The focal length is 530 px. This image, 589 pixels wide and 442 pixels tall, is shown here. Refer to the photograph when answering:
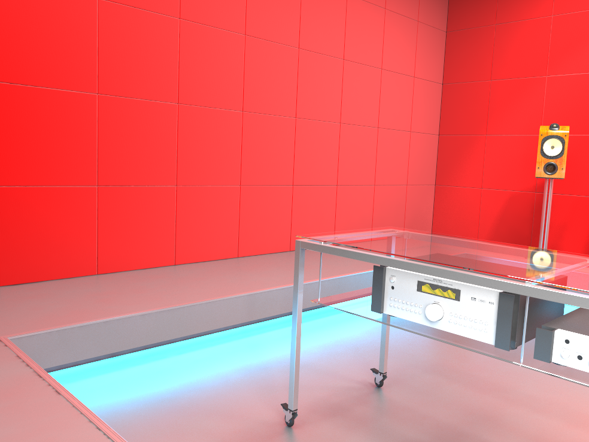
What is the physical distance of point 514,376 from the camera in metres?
2.44

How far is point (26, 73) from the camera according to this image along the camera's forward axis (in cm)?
263

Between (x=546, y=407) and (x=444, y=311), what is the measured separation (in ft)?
3.40

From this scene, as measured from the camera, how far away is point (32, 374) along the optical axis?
164 centimetres

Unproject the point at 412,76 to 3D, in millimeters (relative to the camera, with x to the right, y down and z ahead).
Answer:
(1090, -1333, 4886)

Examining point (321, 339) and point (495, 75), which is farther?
point (495, 75)

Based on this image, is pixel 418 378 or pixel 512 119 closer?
pixel 418 378

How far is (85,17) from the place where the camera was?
9.15 ft

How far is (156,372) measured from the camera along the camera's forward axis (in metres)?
2.31

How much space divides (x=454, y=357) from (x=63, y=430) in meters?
1.91

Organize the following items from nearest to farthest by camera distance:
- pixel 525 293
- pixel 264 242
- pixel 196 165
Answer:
pixel 525 293 < pixel 196 165 < pixel 264 242

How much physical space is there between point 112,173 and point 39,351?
123cm

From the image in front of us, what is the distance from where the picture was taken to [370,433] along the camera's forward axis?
6.13 ft

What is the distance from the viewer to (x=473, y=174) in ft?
16.6

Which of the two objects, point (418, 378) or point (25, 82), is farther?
point (25, 82)

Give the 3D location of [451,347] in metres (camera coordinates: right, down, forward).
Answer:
(0.83, 0.67, 2.79)

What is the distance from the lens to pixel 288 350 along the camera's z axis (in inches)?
104

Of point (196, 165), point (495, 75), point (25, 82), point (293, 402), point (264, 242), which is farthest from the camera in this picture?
point (495, 75)

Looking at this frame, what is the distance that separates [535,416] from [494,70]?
3.65 meters

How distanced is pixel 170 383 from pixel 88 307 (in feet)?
1.70

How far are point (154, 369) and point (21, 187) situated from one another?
116 centimetres

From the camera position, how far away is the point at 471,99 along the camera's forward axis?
5041mm

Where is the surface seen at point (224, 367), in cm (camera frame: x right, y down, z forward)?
(-32, 66, 240)
